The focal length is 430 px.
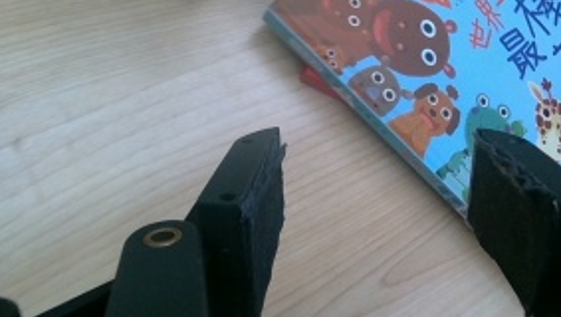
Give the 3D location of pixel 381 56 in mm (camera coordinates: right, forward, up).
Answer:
(48, 201, 49)

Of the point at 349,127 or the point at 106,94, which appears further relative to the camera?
the point at 349,127

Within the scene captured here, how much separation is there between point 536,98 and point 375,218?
0.384 ft

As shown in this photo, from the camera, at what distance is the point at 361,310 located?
0.196m

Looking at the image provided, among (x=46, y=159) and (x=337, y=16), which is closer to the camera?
(x=46, y=159)

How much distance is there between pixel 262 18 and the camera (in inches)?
8.29

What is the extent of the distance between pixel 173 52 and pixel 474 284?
0.187 metres

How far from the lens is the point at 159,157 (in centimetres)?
18.6

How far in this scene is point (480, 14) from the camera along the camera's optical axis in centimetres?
22.4

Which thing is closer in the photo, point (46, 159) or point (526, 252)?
point (526, 252)

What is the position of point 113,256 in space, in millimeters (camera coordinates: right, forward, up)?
(-63, 174, -38)

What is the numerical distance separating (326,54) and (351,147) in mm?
47

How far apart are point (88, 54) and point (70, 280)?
0.292 feet

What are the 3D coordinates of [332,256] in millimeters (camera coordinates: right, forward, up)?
(24, 197, -45)

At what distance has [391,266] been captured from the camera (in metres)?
0.204

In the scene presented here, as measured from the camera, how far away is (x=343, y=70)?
0.636 ft

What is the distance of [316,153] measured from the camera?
0.672ft

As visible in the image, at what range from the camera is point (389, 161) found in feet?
0.704

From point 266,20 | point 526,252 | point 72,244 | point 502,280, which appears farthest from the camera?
point 502,280

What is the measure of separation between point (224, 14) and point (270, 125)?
0.185 feet

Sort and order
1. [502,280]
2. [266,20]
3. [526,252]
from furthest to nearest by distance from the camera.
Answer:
[502,280] > [266,20] > [526,252]

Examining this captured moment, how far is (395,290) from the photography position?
20.3cm

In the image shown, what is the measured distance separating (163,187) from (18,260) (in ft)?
0.179
